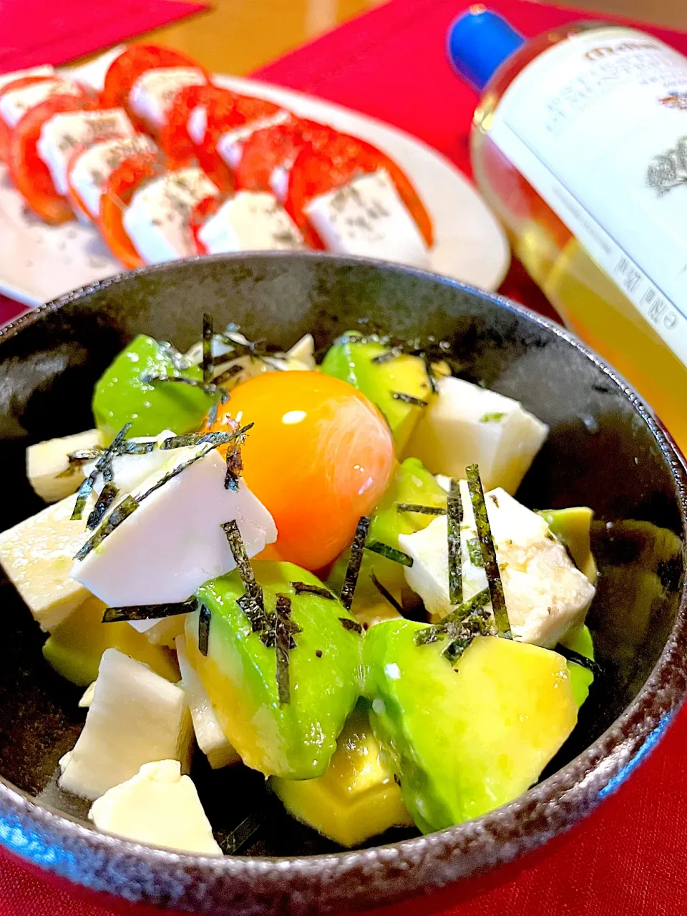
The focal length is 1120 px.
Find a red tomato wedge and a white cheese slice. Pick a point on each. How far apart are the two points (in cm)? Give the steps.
Red tomato wedge: at (340, 174), depth ≈ 43.6 cm
White cheese slice: at (175, 535), depth ≈ 20.6 cm
Gap across the image ≈ 12.9 cm
Depth gap = 43.6 − 20.6 = 23.0 cm
Distance = √(gap across the image² + depth gap²) = √(12.9² + 23.0²) = 26.4 cm
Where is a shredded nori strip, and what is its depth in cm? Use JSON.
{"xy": [487, 550], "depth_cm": 22.0}
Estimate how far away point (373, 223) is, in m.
0.418
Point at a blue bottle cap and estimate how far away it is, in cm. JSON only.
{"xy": [481, 45], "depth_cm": 42.6}
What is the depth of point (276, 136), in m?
0.450
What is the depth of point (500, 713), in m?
0.195
